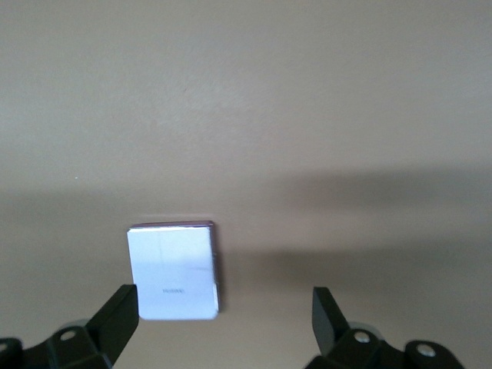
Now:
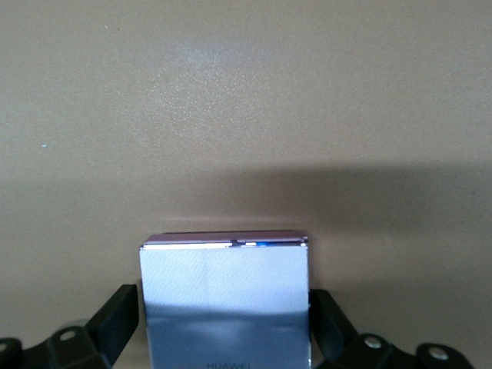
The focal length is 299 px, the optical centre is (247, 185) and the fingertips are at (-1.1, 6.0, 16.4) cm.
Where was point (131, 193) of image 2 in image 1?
[130, 195]
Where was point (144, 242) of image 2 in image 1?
[130, 228]
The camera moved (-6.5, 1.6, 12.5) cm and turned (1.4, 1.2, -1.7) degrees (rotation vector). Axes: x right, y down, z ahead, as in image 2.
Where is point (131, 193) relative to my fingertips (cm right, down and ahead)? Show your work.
Same point in image 1: (130, 195)
Lens distortion: too large to triangulate
Depth by eye ≈ 14.6 cm
Right of the camera = (x − centre x) × depth ÷ focal length = (131 − 247) × 14.6 ÷ 299 = -5.7 cm
Down from the camera = (y − centre y) × depth ÷ focal length = (193 − 185) × 14.6 ÷ 299 = 0.4 cm
From the fingertips = (right, down, depth) − fingertips = (-5.7, 0.4, 14.6) − (-1.1, 6.0, 16.4) = (-4.6, -5.6, -1.8) cm
Between the fingers? no
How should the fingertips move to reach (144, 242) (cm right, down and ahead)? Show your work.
Same point in image 1: (130, 228)
Lens distortion: small
Corrected for the turn = (130, 228) rotated by (-1.4, -1.2, 1.7) degrees = (121, 232)
Shift in x = 121 − 144 = -23 px
Pixels from centre = 121 − 247 = -126 px
Depth = (focal length × move right − pixels from centre × move ahead) ÷ shift = (299 × (-6.5) − (-126) × 12.5) ÷ (-23) = (-1943.5 − (-1575)) ÷ (-23) = -368.5 ÷ (-23) = 16.0 cm
Right of the camera = (x − centre x) × depth ÷ focal length = (144 − 247) × 16.0 ÷ 299 = -5.5 cm
Down from the camera = (y − centre y) × depth ÷ focal length = (242 − 185) × 16.0 ÷ 299 = 3.1 cm
From the fingertips = (right, down, depth) − fingertips = (-5.5, 3.1, 16.0) − (-1.1, 6.0, 16.4) = (-4.4, -2.9, -0.4) cm
Between the fingers? no
